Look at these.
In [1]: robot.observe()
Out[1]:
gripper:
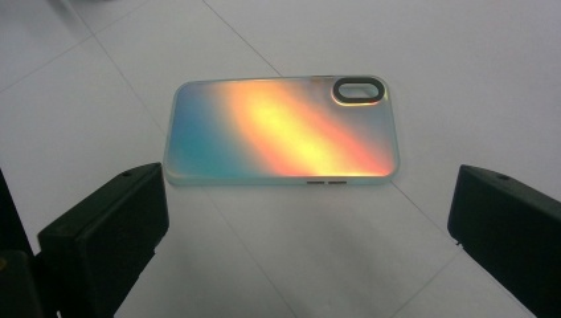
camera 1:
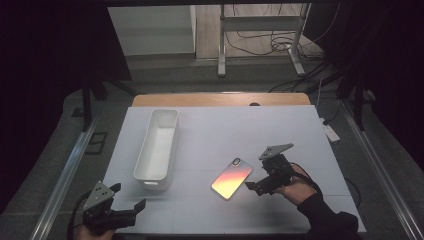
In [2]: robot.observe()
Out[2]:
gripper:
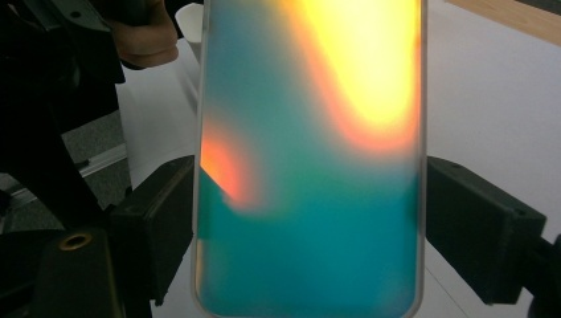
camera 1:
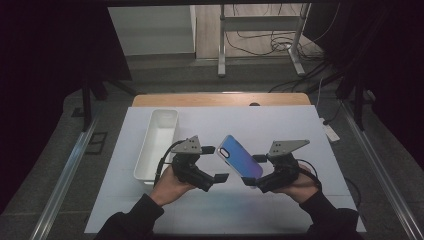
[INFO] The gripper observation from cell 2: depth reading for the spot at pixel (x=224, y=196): 8.1 cm
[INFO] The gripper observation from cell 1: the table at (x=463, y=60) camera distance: 20.1 cm
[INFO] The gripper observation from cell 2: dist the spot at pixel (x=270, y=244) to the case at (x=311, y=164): 2.5 cm
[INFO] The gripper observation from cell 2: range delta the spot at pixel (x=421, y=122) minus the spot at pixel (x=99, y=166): -125.5 cm
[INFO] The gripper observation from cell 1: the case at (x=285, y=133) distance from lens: 18.3 cm
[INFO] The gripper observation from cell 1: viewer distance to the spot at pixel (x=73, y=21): 25.5 cm
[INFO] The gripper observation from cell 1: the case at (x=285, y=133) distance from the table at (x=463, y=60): 13.8 cm
